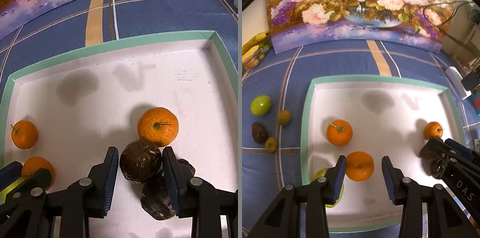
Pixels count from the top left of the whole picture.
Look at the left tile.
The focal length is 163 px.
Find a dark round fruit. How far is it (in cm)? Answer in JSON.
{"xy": [140, 161], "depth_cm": 10.4}
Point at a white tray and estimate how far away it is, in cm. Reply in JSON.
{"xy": [224, 55], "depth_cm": 15.1}
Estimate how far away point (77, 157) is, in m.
0.159
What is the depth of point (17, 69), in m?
0.220
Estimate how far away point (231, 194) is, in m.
0.067
